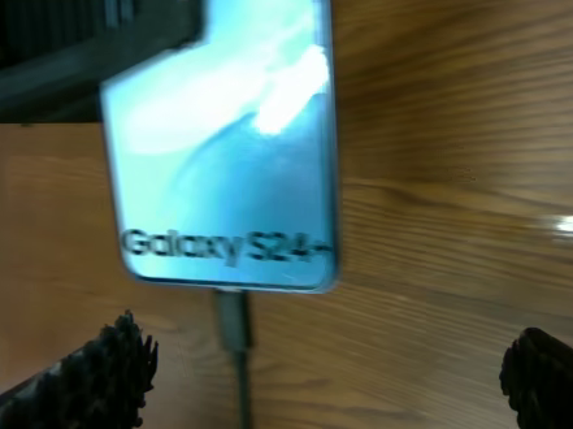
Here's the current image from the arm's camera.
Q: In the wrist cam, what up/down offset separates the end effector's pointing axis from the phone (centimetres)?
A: up 3.9
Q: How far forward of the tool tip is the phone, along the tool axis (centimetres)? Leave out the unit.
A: 4.5
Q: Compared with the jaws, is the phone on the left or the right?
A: left
